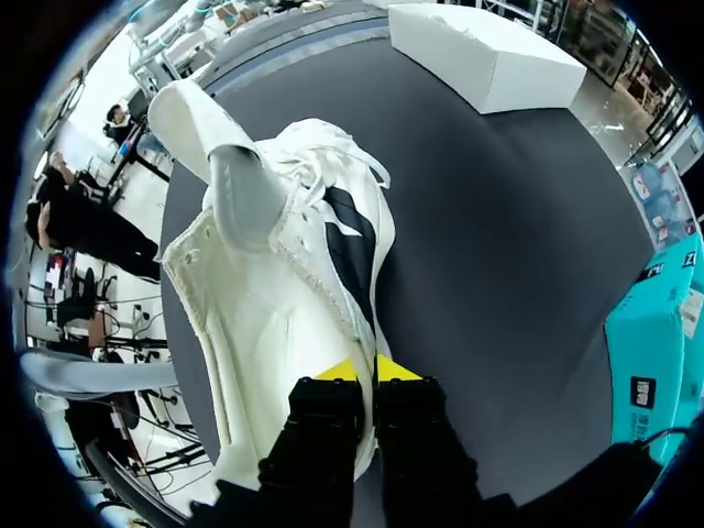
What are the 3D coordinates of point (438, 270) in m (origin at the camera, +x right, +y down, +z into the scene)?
(0.080, -0.001, 0.255)

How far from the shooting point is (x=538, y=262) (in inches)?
9.27

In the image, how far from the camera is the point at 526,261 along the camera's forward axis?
0.239m

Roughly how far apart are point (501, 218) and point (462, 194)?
0.195 feet

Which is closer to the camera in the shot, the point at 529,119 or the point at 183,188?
the point at 529,119

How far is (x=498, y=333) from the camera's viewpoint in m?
0.227

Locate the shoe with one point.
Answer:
(286, 287)

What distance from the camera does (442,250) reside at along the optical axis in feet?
0.850

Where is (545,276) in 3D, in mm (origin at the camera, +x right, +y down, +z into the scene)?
(223, 7, 230)

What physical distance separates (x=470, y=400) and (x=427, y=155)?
0.323m

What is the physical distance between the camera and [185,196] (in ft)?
1.202

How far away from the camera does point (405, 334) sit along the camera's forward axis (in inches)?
9.61

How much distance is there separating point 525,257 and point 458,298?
0.348 ft

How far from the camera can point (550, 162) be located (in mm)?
262

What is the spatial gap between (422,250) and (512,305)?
12.7 centimetres

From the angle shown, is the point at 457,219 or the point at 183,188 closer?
the point at 457,219

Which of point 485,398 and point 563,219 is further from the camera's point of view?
point 563,219

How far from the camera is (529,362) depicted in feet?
0.692
